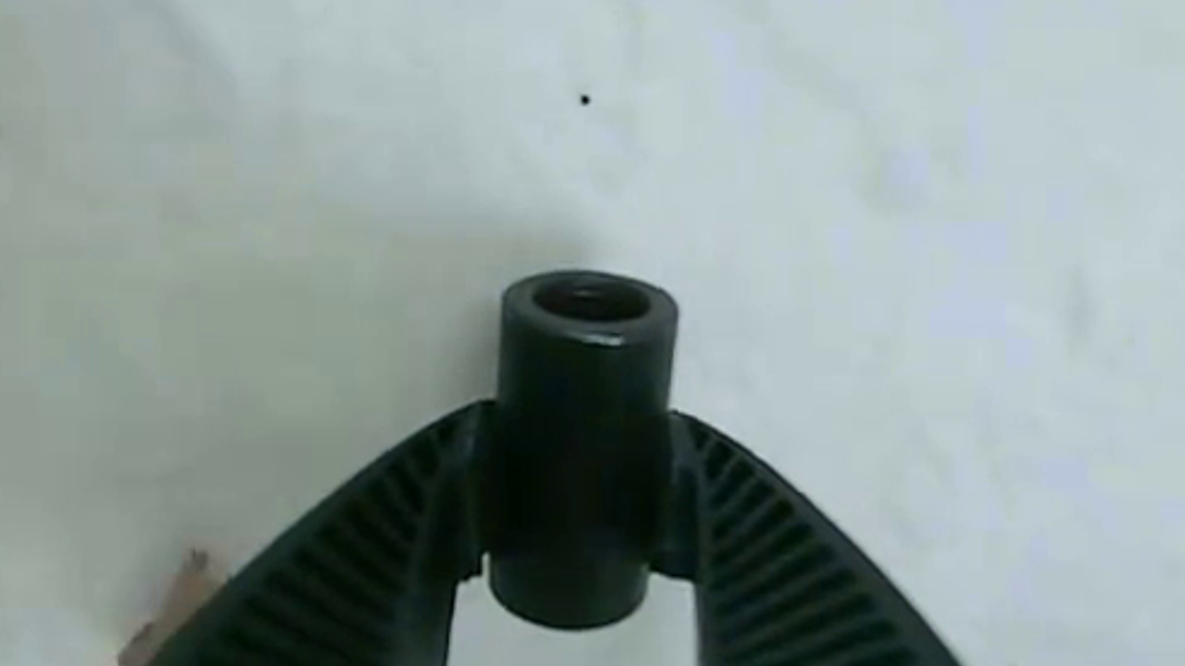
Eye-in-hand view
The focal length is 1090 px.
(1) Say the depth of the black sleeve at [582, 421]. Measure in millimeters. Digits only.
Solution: 112
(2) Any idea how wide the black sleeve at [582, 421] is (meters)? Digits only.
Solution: 0.020
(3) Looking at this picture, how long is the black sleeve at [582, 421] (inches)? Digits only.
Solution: 1.6
